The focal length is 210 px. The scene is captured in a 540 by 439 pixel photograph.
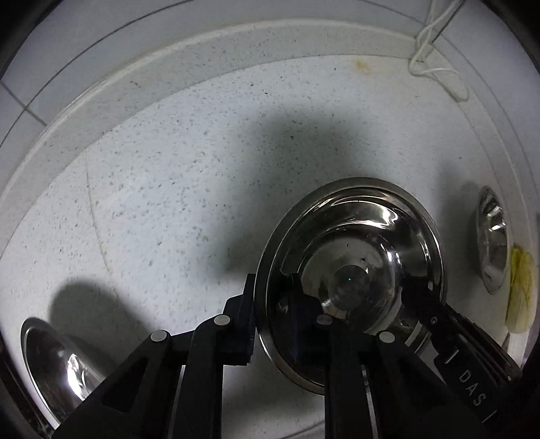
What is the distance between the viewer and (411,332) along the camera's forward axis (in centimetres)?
12.2

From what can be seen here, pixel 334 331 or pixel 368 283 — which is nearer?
pixel 334 331

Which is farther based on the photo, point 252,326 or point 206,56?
point 206,56

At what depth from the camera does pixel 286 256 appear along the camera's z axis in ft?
0.422

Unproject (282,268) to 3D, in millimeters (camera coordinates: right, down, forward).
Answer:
(8, 25, 127)

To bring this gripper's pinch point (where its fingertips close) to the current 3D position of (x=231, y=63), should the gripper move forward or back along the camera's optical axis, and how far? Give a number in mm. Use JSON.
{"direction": "forward", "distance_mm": 38}

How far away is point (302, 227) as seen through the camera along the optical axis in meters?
0.130

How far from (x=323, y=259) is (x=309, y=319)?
0.074m

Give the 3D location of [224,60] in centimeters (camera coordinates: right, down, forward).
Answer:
(-4.8, -17.7, 16.2)

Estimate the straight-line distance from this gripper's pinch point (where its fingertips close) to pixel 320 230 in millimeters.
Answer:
50

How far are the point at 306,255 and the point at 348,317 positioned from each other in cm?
6.0

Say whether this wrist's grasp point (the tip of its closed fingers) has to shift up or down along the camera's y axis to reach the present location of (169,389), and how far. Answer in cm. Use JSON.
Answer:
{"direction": "down", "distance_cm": 2.0}

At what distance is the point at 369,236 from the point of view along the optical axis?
0.491 feet

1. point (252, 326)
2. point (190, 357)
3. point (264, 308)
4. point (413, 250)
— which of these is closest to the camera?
point (190, 357)

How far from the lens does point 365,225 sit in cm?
14.8

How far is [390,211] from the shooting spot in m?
0.139

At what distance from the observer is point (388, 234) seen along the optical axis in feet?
0.482

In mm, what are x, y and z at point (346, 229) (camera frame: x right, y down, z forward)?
(58, 2, 149)

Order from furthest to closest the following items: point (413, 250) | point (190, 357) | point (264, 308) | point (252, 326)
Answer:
1. point (413, 250)
2. point (264, 308)
3. point (252, 326)
4. point (190, 357)

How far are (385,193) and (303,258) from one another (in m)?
0.076

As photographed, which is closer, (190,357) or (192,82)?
(190,357)

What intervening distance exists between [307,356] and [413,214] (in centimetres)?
13.1

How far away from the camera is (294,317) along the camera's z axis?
3.14 inches

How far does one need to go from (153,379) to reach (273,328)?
7.5 cm

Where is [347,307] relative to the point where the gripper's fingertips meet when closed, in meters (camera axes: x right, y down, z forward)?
(0.059, 0.026, 0.011)

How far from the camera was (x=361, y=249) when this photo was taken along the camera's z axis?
14.9cm
